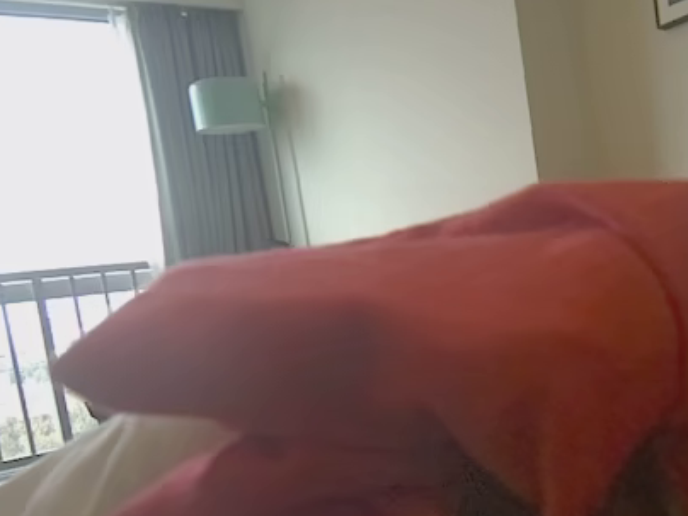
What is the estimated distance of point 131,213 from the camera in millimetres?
3746

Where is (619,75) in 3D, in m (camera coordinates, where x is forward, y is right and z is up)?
(2.164, 0.711, 0.493)

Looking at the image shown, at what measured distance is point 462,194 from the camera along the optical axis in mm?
2507

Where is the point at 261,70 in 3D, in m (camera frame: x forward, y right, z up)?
(3.434, -0.287, 0.700)

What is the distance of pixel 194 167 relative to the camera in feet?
11.533

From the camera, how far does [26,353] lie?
3.545 metres

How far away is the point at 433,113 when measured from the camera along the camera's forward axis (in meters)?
2.541

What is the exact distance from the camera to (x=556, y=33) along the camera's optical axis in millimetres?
2214

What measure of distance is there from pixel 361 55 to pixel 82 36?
1333 mm

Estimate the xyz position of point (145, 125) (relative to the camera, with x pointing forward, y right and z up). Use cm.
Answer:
(363.8, -73.3, 50.6)

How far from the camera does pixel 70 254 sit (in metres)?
3.650

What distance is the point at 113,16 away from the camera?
3.559 meters

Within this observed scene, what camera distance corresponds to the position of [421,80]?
2.564m
